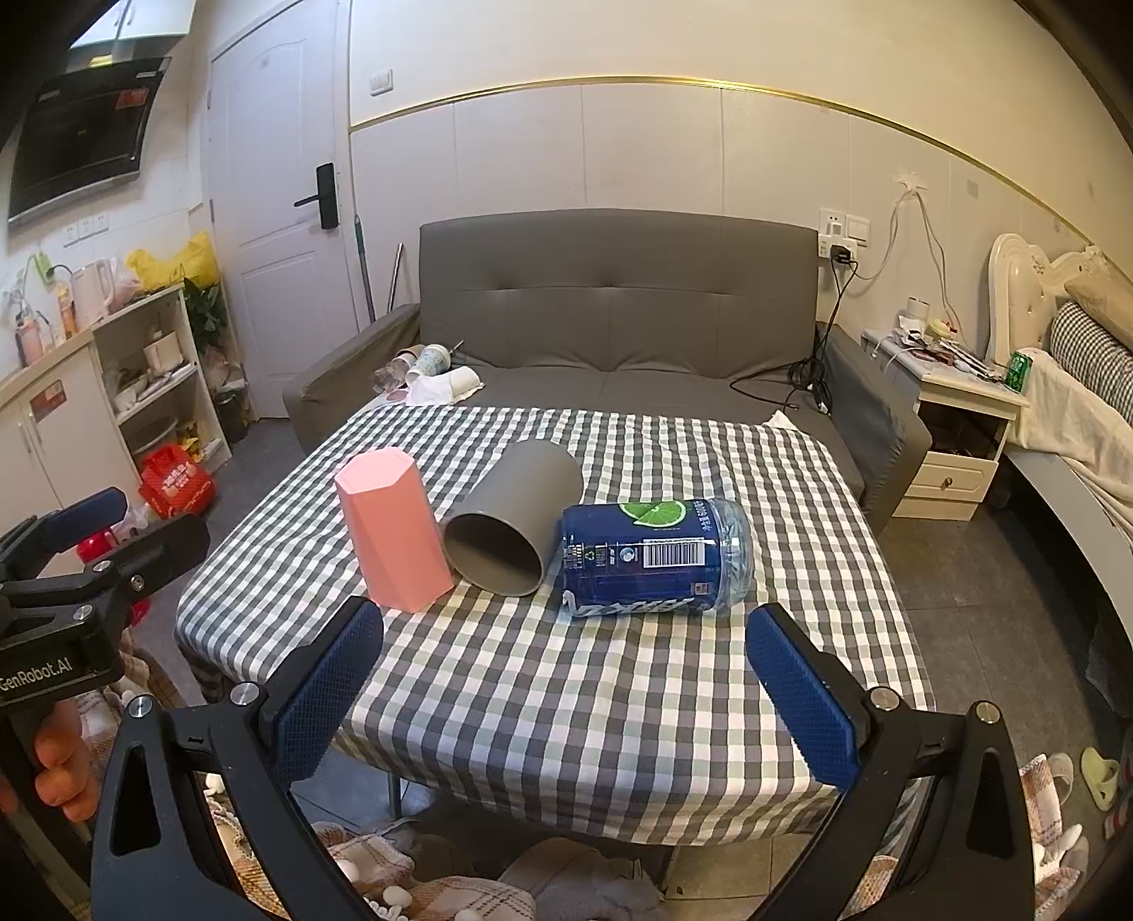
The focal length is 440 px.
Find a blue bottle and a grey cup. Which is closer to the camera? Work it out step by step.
Blue bottle: at (674, 555), depth ≈ 23.5 cm
Grey cup: at (509, 557), depth ≈ 31.1 cm
Compare the depths: 23.5 < 31.1
Answer: blue bottle
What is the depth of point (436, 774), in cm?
20.3
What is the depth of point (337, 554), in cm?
32.0
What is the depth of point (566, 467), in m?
0.313
